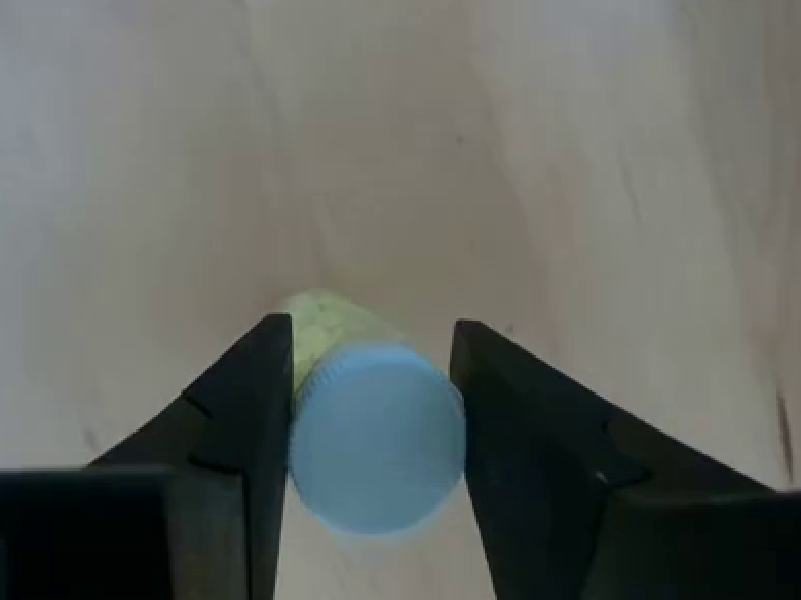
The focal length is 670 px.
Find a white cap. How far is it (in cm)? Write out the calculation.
Position in the image: (378, 438)
Edge pixels: (377, 344), (377, 535)
Apparent size = 535 - 344 = 191 px
Physical size: about 2.6 cm
Distance = focal length * physical size / apparent size = 670 * 2.6 / 191 = 9.1 cm
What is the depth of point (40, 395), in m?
0.151
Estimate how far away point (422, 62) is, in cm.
15.1
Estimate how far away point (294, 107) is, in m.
0.149
